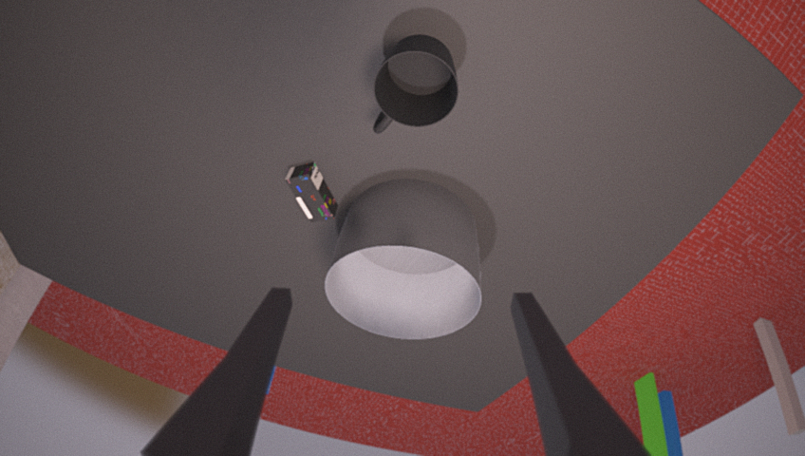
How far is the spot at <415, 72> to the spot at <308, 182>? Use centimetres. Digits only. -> 21.1
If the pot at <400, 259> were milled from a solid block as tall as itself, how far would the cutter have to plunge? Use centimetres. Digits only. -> 12.3
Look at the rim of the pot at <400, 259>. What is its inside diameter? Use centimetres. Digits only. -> 20.7
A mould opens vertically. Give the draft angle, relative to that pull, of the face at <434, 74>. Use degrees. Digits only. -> 90
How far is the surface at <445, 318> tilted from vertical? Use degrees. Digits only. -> 1
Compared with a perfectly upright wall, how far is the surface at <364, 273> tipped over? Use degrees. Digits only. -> 3
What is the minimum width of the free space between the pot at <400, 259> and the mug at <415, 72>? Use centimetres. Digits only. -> 10.1
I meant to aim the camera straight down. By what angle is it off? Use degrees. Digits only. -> 45
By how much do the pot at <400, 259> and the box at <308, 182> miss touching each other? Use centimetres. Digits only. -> 1.6
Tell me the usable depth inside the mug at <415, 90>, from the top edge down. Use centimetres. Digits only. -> 6.4
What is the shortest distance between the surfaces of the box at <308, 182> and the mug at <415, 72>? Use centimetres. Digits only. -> 12.5
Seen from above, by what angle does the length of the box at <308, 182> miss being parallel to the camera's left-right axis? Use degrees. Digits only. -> 71
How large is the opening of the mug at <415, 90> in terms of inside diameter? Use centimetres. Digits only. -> 8.4
